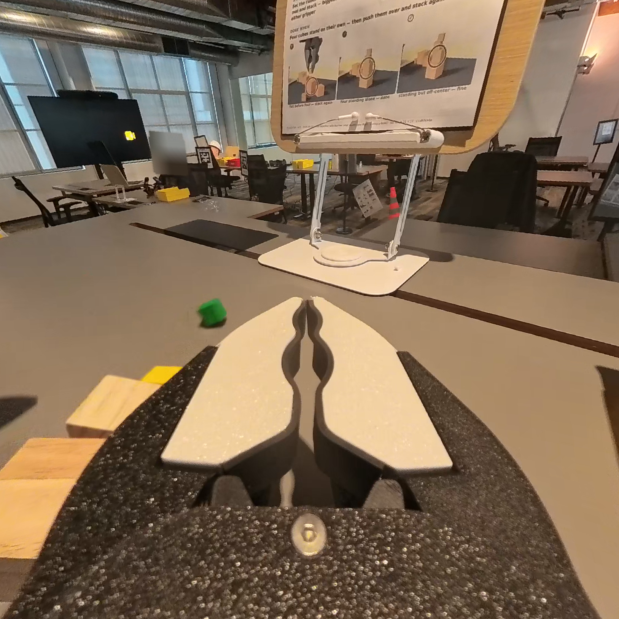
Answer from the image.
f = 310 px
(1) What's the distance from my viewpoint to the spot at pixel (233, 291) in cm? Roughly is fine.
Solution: around 39 centimeters
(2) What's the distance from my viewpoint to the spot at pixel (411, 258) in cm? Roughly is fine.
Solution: around 46 centimeters
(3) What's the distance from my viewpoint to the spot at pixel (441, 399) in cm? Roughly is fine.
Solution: around 8 centimeters
